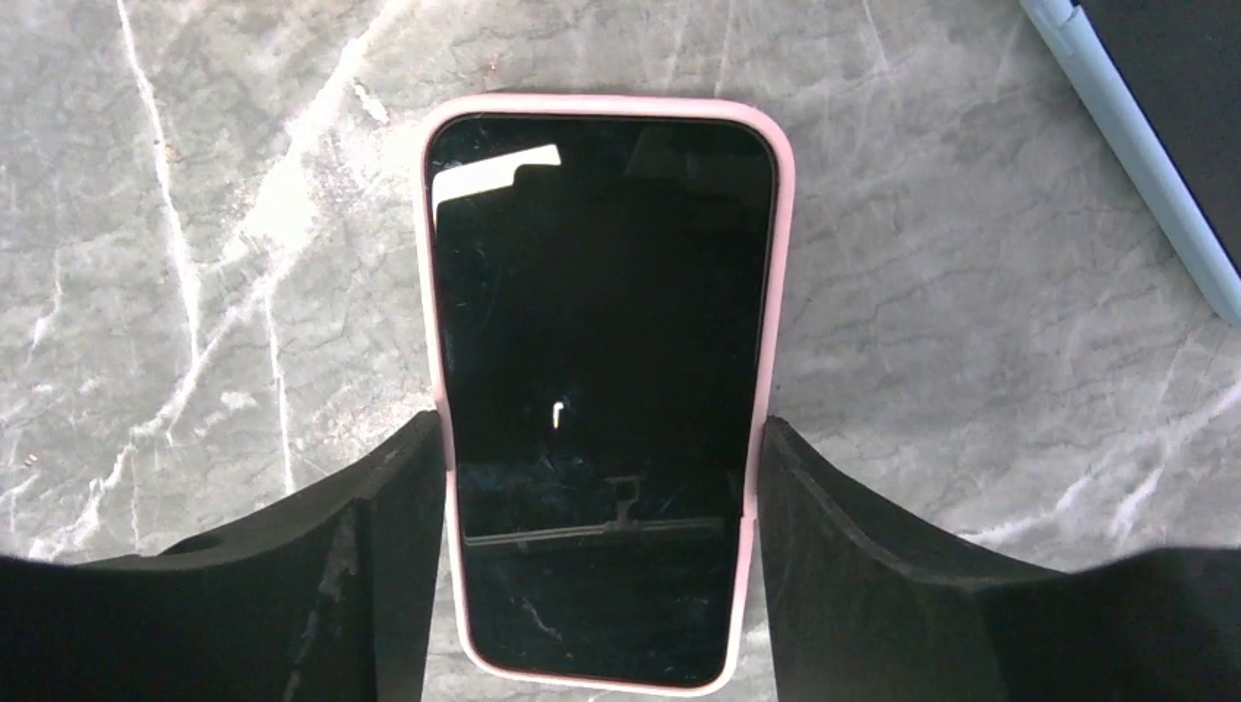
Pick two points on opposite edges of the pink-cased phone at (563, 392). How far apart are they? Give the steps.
Actual span ~ 7.9 cm
Edges: (432, 387), (767, 401)
Apparent span = sqrt((767 - 432)**2 + (401 - 387)**2) = 335 px
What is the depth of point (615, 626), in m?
0.170
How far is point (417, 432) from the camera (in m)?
0.129
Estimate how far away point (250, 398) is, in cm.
16.0
